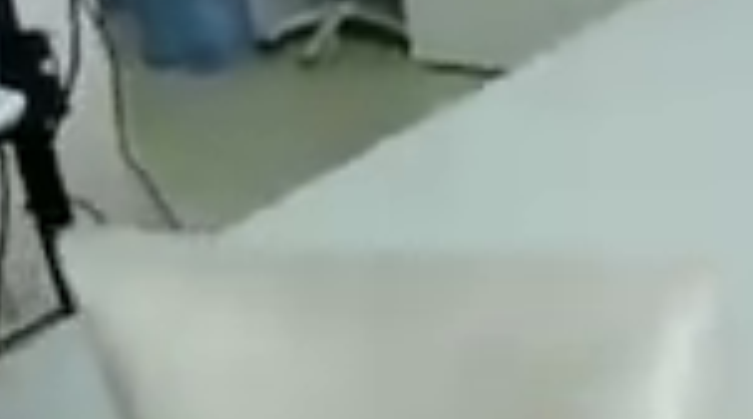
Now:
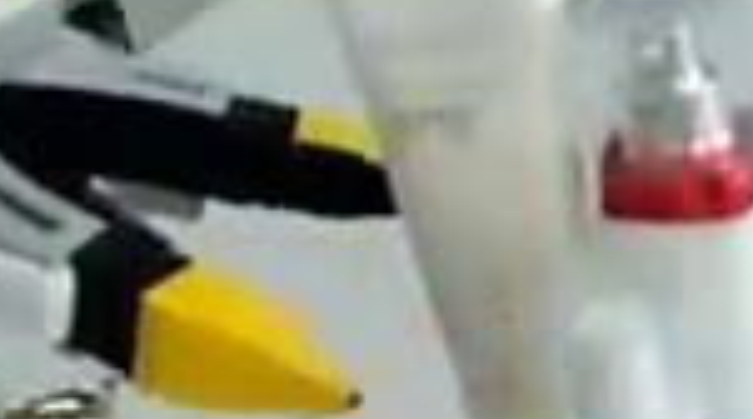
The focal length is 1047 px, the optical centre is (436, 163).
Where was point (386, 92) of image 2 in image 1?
moved
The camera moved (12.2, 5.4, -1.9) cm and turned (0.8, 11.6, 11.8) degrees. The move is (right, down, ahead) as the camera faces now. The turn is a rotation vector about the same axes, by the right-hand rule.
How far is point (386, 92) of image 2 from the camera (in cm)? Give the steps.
Match in image 1: it moved, so can't triangulate
Estimated depth ≈ 24.0 cm
